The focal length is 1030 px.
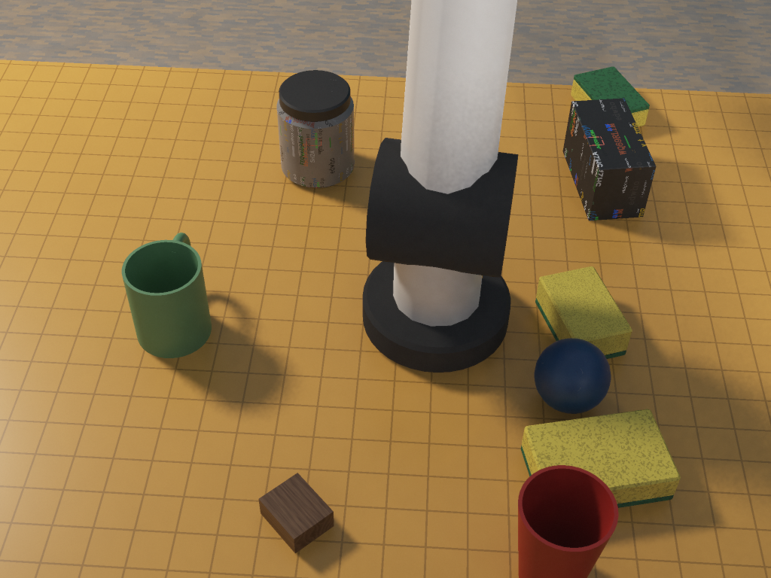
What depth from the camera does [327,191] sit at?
1130 millimetres

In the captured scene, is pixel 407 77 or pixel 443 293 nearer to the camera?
pixel 407 77

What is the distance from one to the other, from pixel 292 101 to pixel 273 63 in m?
1.331

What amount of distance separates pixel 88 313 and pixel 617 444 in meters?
0.512

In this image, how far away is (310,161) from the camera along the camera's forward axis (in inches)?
43.26

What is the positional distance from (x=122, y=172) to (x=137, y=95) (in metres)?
0.146

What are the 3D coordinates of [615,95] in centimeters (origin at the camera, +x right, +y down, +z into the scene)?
(26.9, -22.6, 120.9)

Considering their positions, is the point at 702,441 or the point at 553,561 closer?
the point at 553,561

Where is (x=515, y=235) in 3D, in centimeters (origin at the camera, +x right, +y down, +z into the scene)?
(13.7, -5.7, 108.5)

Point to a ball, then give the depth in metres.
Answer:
(572, 375), 0.879 metres

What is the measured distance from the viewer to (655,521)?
84.9 cm

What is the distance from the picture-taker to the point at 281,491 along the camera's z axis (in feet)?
2.749

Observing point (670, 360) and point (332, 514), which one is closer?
point (332, 514)

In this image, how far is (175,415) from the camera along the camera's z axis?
0.917 meters

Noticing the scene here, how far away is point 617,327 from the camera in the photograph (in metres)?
0.948

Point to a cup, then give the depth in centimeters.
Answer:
(564,521), 80.3 centimeters

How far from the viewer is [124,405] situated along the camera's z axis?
3.032ft

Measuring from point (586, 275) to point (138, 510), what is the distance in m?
0.465

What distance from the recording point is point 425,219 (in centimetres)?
84.9
